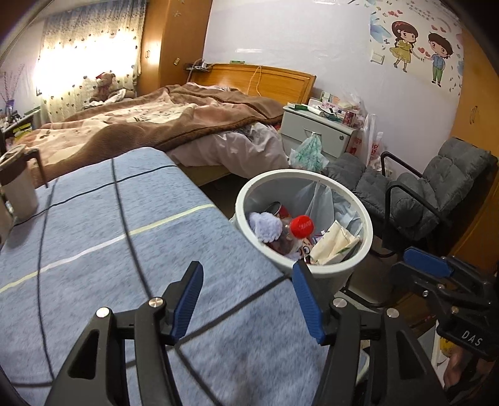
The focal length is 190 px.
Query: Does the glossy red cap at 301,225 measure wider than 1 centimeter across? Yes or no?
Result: Yes.
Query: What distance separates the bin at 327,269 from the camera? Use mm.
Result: 228 millimeters.
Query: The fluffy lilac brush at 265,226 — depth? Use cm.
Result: 25.9 centimeters.
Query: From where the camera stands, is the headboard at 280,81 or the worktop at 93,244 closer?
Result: The worktop.
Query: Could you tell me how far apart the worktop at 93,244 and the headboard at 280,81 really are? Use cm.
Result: 155.2 centimeters.
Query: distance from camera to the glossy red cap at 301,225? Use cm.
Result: 24.9 centimeters.
